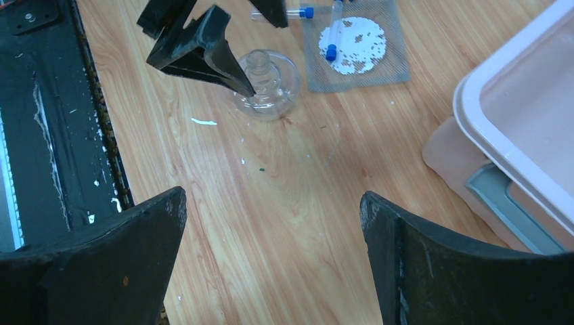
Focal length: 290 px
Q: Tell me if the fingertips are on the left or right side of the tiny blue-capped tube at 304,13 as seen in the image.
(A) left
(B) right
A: (A) left
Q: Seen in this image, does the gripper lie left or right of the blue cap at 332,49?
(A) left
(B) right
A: (A) left
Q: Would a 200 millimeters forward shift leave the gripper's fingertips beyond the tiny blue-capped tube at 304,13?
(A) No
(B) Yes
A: (A) No
